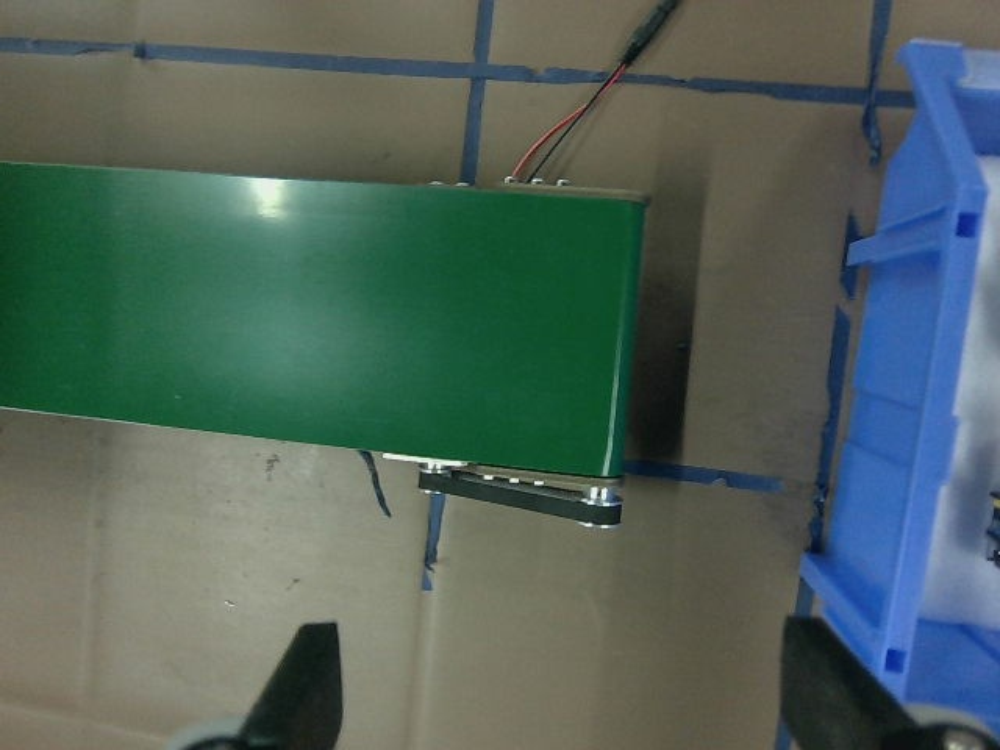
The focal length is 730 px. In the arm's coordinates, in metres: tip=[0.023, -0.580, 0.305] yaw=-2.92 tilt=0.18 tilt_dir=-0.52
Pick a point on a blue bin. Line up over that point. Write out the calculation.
Blue bin: pixel (869, 574)
Going straight down, the gripper lands at: (585, 484)
Error right in the picture ≈ 0.142 m
Error up in the picture ≈ -0.044 m
Picture right, in the arm's axes = (cos(yaw), sin(yaw)) = (cos(-2.92), sin(-2.92)) = (-0.976, -0.220)
Picture up, in the arm's axes = (-sin(yaw), cos(yaw)) = (0.220, -0.976)
Move = error right × picture right + error up × picture up = 0.142 × (-0.976, -0.220) + (-0.044) × (0.220, -0.976) = (-0.148, 0.012) m
Goal = tip + move = (0.023, -0.580) + (-0.148, 0.012) = (-0.125, -0.568) m
Length of the move = √((-0.148)² + 0.012²) = 0.148 m
Lined up already (within 0.02 m)? 0.148 ≥ 0.02, so no
